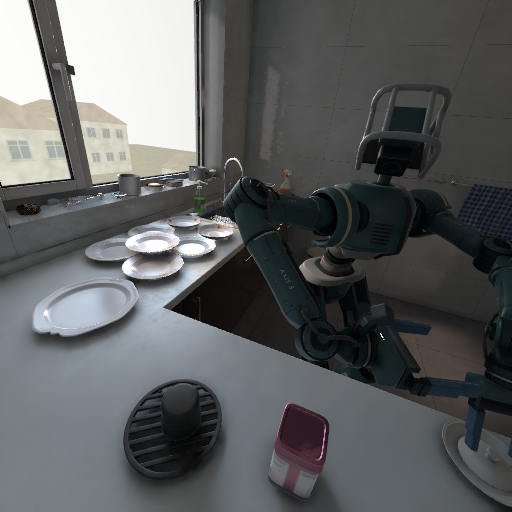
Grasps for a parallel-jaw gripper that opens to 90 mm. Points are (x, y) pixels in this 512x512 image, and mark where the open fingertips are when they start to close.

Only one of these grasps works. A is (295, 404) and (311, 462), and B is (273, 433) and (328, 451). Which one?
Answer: B

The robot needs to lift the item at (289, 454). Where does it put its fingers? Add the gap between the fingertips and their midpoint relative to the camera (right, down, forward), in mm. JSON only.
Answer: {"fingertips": [[274, 429], [328, 455]], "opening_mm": 90, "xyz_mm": [73, 305, 396]}

